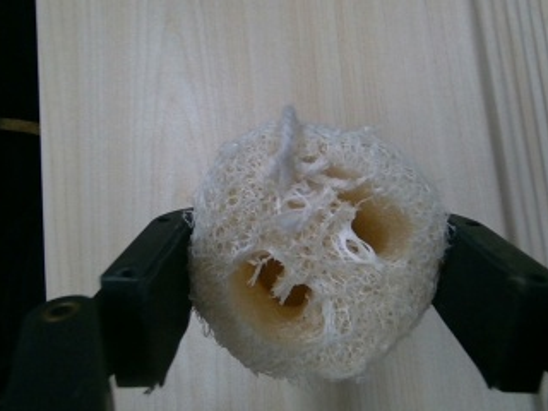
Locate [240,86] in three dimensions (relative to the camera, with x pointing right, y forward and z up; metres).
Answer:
(-0.016, 0.173, 0.055)

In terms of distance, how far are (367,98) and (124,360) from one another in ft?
0.463

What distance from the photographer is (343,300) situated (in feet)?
0.250

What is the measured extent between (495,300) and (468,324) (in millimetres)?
11

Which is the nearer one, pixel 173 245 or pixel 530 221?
pixel 173 245

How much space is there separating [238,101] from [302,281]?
11.6 centimetres

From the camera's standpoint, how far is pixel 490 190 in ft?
0.512

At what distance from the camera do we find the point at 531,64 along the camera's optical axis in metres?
0.159

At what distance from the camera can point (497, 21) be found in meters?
0.162

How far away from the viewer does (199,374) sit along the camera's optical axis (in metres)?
0.162

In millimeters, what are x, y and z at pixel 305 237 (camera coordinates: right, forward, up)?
(6, 76, -6)

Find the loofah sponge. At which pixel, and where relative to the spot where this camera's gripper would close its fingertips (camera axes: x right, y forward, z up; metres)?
(315, 274), offset (-0.001, -0.036, -0.008)

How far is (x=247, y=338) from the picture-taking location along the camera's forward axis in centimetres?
8.0

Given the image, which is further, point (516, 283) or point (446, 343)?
point (446, 343)

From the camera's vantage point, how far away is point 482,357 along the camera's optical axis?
74 mm

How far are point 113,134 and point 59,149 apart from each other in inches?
1.13

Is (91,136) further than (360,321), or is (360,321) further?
(91,136)

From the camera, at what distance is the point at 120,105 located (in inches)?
7.03
